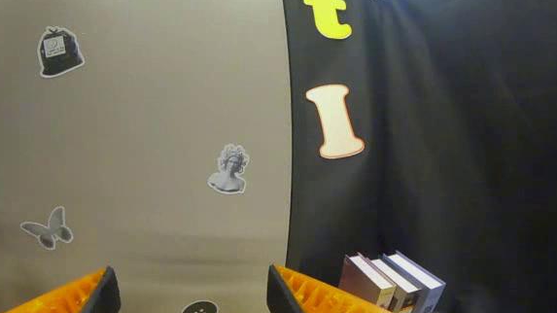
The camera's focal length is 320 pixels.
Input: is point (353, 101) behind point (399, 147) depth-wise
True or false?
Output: True.
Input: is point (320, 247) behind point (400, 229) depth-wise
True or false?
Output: True.
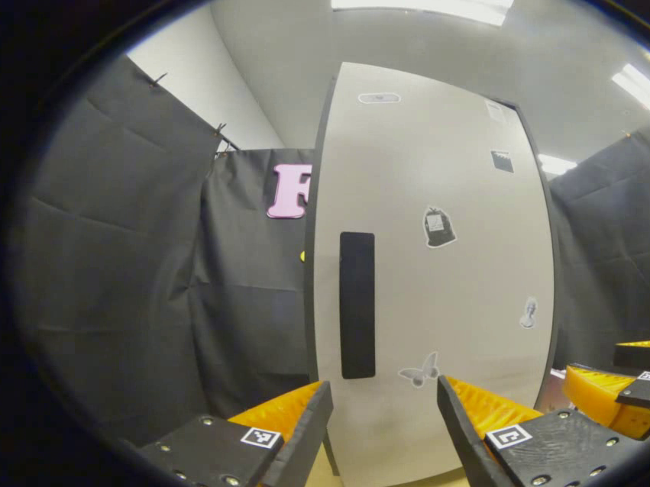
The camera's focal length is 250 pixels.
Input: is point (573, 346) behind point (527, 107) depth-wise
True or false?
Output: False.
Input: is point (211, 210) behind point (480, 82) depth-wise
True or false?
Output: False.
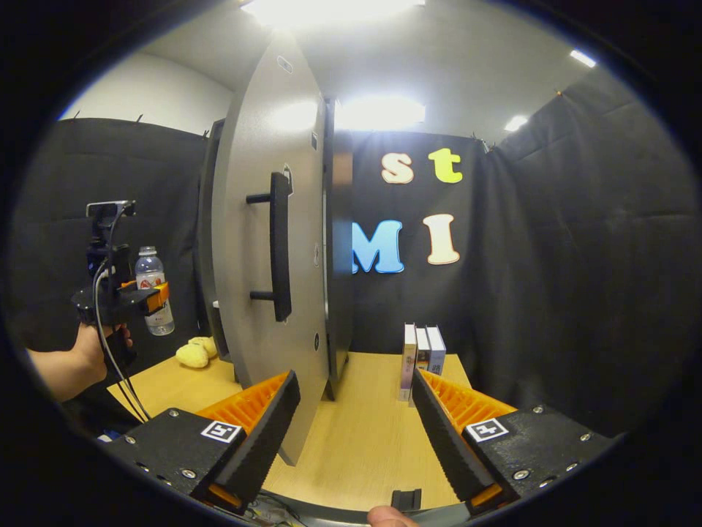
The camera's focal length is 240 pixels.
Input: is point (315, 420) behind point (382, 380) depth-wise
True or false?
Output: False.
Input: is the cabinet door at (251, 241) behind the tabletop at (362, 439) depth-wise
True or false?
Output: False.
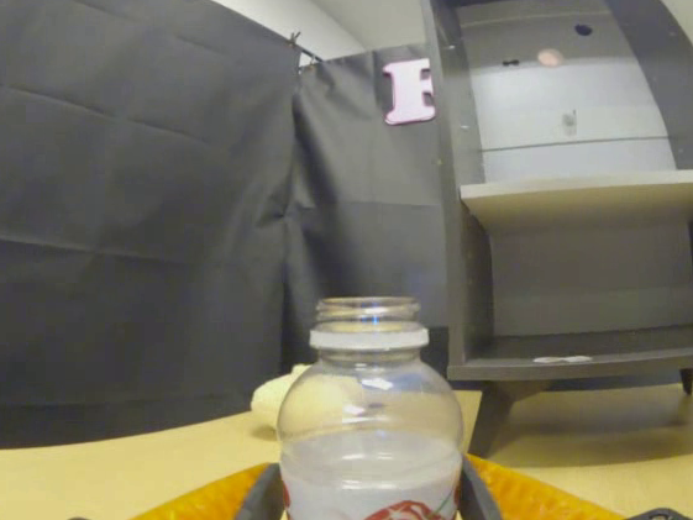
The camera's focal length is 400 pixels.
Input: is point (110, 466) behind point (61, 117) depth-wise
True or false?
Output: False.
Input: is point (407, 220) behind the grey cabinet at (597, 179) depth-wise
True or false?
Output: True.
